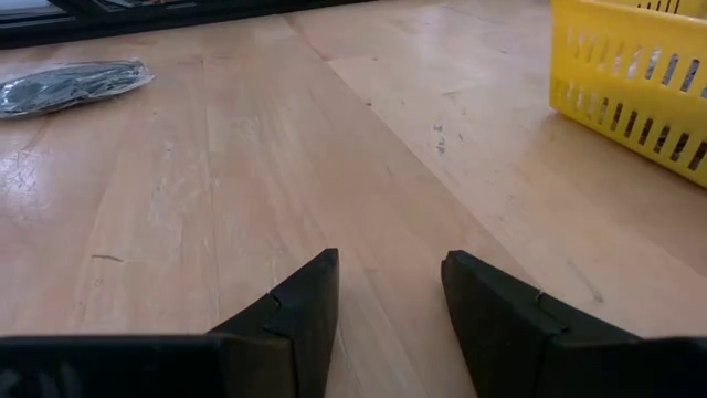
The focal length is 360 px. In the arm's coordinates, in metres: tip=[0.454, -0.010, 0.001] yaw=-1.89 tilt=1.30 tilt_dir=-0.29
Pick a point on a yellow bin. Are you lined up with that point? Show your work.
Yellow bin: pixel (630, 43)
Going straight down, the gripper lands at: (390, 277)
Error right in the picture: about 0.102 m
Error up in the picture: about 0.073 m
Picture right, in the arm's axes = (cos(yaw), sin(yaw)) = (cos(-1.89), sin(-1.89)) = (-0.314, -0.949)
Picture up, in the arm's axes = (-sin(yaw), cos(yaw)) = (0.949, -0.314)
Move = error right * picture right + error up * picture up = 0.102 * (-0.314, -0.949) + 0.073 * (0.949, -0.314) = (0.037, -0.120) m
Goal = tip + move = (0.454, -0.010) + (0.037, -0.120) = (0.491, -0.130) m
Distance to move = sqrt(0.037^2 + (-0.120)^2) = 0.126 m
Lined up (within 0.02 m)? 0.126 >= 0.02, so no
